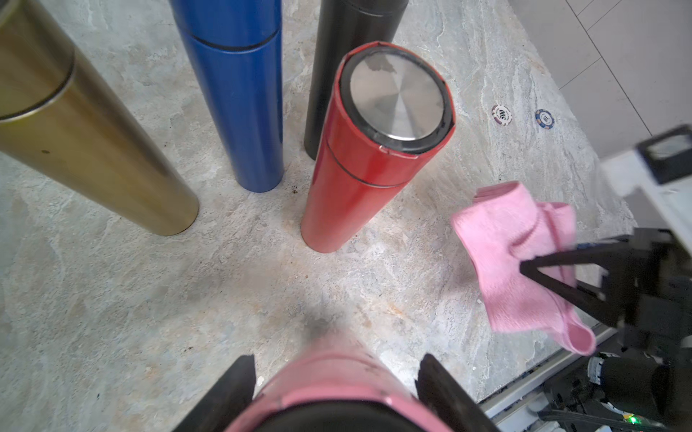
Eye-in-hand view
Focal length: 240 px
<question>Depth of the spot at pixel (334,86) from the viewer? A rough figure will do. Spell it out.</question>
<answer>eleven centimetres</answer>
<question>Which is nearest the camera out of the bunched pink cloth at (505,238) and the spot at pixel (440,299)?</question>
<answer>the bunched pink cloth at (505,238)</answer>
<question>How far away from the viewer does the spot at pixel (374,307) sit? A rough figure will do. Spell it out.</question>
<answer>thirty-one centimetres</answer>
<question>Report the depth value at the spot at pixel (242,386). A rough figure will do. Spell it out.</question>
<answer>eight centimetres</answer>
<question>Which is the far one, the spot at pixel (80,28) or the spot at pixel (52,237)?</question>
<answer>the spot at pixel (80,28)</answer>
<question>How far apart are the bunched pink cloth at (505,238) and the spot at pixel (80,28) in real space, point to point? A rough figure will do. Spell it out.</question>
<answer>fifty-nine centimetres</answer>
